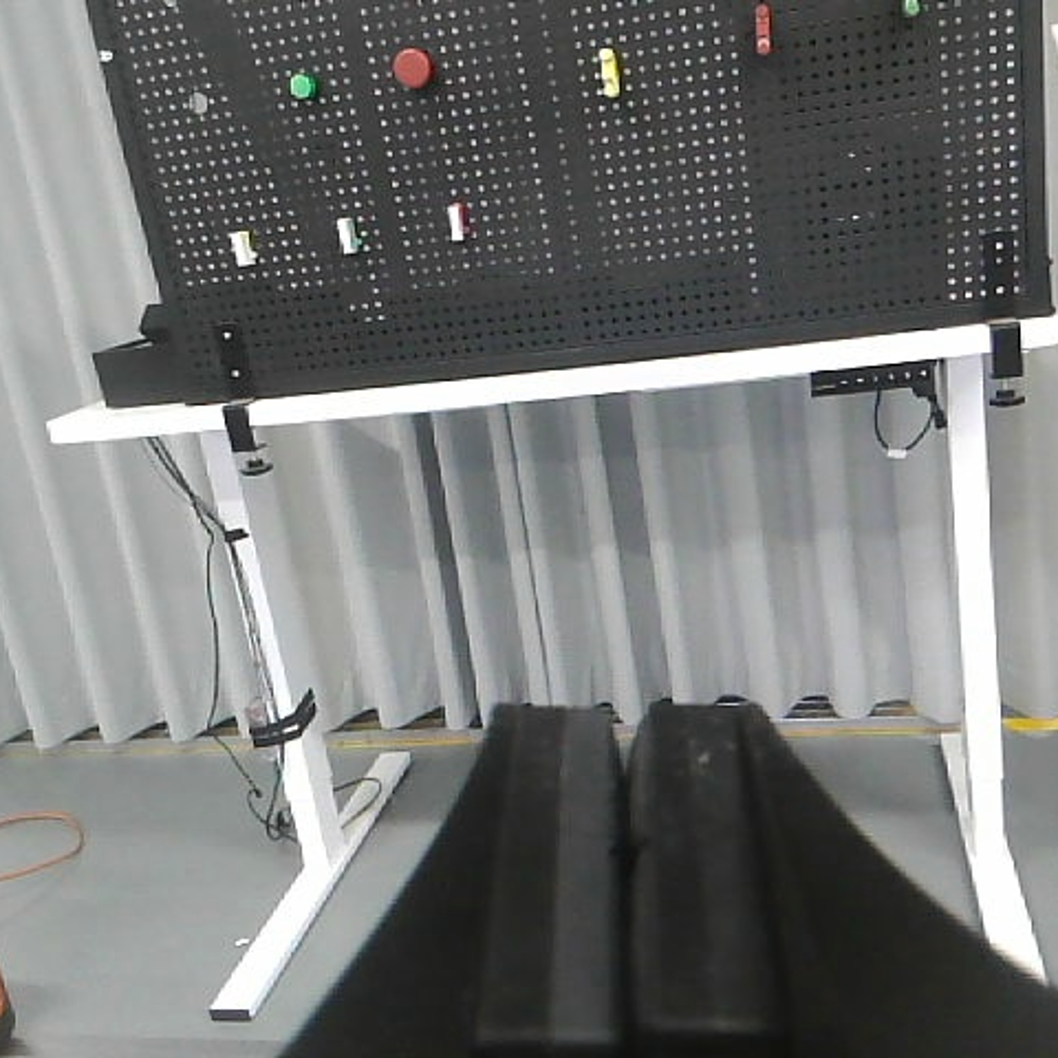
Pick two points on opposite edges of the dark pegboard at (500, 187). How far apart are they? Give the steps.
True size ≈ 97.2 cm
Opposite edges: (139, 200), (1040, 170)
Size in pixels = √((1040 - 139)² + (200 - 170)²) = 901 px
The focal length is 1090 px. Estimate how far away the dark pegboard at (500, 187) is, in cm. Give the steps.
Distance = focal length × true size / size in pixels = 1090 × 97.2 / 901 = 117.6 cm
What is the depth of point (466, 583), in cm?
205.7
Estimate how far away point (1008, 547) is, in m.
1.882
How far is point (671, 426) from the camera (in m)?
1.922
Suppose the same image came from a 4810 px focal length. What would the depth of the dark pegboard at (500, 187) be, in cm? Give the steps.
Distance = focal length × true size / size in pixels = 4810 × 97.2 / 901 = 518.9 cm
